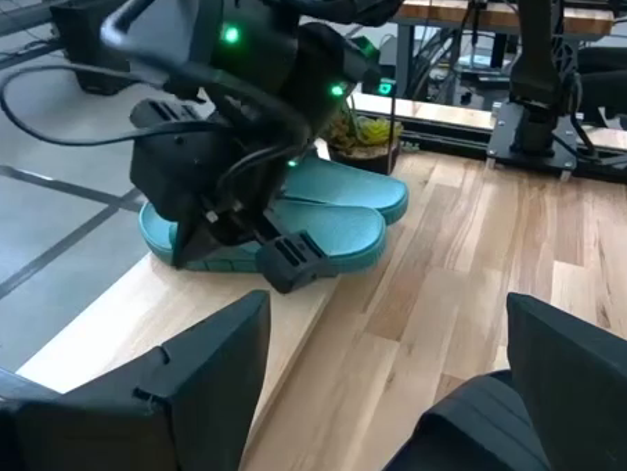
[request] Report the point-to-point distance between point 118,209 and point 105,388.
1) 232 centimetres 2) 29 centimetres 3) 57 centimetres 4) 115 centimetres
[reply] 1) 232 centimetres
[request] Where along the depth axis is point 233,313, counting from the camera?
1) 18 centimetres 2) 9 centimetres
[reply] 2) 9 centimetres
[request] Say the depth of point 68,262.
1) 346 centimetres 2) 192 centimetres
[reply] 2) 192 centimetres
[request] How far away does point 18,295 sit from the point where this was shot?
1) 41 centimetres 2) 379 centimetres 3) 85 centimetres 4) 180 centimetres
[reply] 4) 180 centimetres
[request] Kindly provide the distance between point 233,313 and point 255,67.
1) 123 centimetres 2) 36 centimetres 3) 67 centimetres 4) 20 centimetres
[reply] 4) 20 centimetres
[request] For point 409,184 and point 255,67, how much farther from the camera is the first?
1) 130 centimetres 2) 71 centimetres 3) 39 centimetres 4) 21 centimetres
[reply] 3) 39 centimetres
